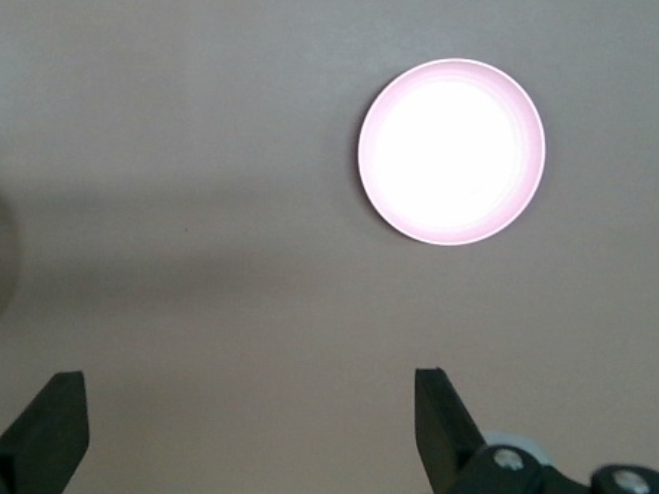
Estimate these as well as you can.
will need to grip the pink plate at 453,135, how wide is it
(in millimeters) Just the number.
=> 194
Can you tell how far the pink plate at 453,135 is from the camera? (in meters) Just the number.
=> 0.594
